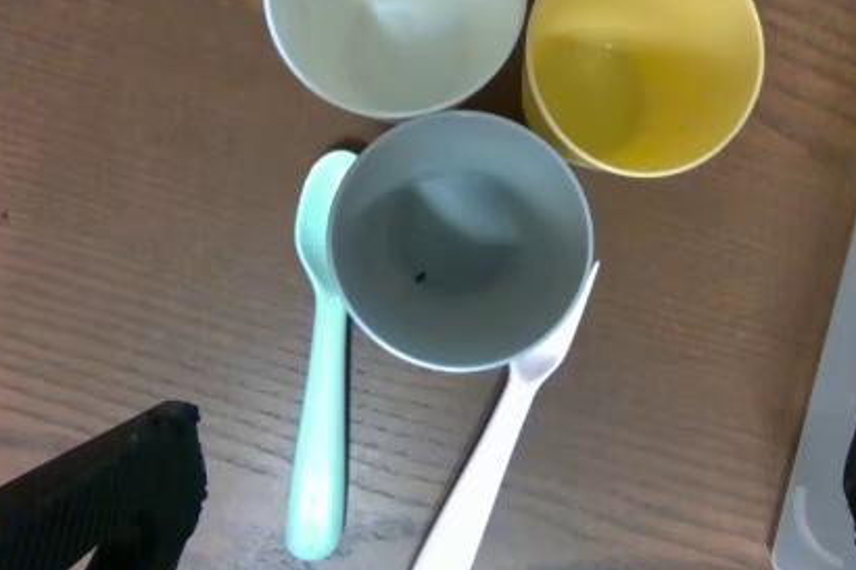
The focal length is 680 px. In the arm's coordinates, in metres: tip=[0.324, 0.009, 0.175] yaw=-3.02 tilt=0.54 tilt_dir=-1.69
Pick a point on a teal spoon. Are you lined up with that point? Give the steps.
Teal spoon: at (314, 523)
Spot straight below the gripper: (458, 329)
Offset right in the image: about -0.052 m
Offset up in the image: about -0.082 m
Image right, in the arm's axes = (cos(yaw), sin(yaw)) = (cos(-3.02), sin(-3.02)) = (-0.993, -0.121)
Image up, in the arm's axes = (-sin(yaw), cos(yaw)) = (0.121, -0.993)
Move = offset right * image right + offset up * image up = -0.052 * (-0.993, -0.121) + (-0.082) * (0.121, -0.993) = (0.042, 0.088) m
Goal = tip + move = (0.324, 0.009) + (0.042, 0.088) = (0.366, 0.097) m
Distance to move = sqrt(0.042^2 + 0.088^2) = 0.098 m
Lined up (within 0.02 m)? 0.098 >= 0.02, so no
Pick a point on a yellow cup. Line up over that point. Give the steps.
Yellow cup: at (644, 36)
Spot straight below the gripper: (458, 329)
Offset right in the image: about 0.075 m
Offset up in the image: about 0.113 m
Image right, in the arm's axes = (cos(yaw), sin(yaw)) = (cos(-3.02), sin(-3.02)) = (-0.993, -0.121)
Image up, in the arm's axes = (-sin(yaw), cos(yaw)) = (0.121, -0.993)
Move = offset right * image right + offset up * image up = 0.075 * (-0.993, -0.121) + 0.113 * (0.121, -0.993) = (-0.061, -0.121) m
Goal = tip + move = (0.324, 0.009) + (-0.061, -0.121) = (0.263, -0.112) m
Distance to move = sqrt((-0.061)^2 + (-0.121)^2) = 0.136 m
Lined up to begin with (within 0.02 m)? 0.136 >= 0.02, so no
